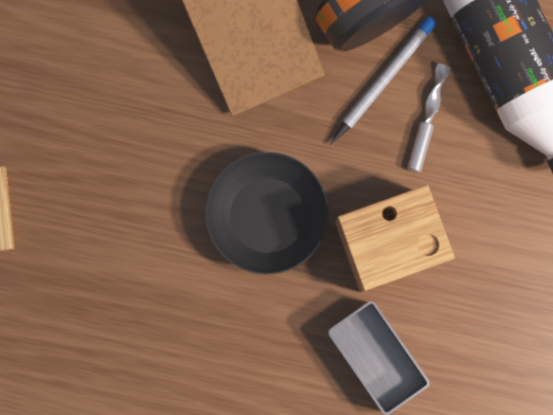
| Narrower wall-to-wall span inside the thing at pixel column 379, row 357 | 1.5 inches |
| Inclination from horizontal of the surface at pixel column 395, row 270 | 0 deg |
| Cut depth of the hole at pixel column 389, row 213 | 0.8 inches |
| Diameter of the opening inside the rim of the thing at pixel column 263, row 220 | 3.6 inches |
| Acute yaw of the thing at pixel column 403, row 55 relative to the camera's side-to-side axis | 51 deg |
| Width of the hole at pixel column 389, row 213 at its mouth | 0.4 inches |
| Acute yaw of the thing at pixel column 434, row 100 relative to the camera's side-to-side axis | 73 deg |
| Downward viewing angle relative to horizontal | 84 deg |
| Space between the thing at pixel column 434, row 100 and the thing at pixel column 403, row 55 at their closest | 0.8 inches |
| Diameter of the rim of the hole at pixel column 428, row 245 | 0.6 inches |
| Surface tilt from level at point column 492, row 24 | 26 deg |
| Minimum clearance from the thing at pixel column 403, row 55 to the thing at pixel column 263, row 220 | 1.3 inches |
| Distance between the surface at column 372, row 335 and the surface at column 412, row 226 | 3.9 inches |
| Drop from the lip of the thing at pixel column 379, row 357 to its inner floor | 1.1 inches |
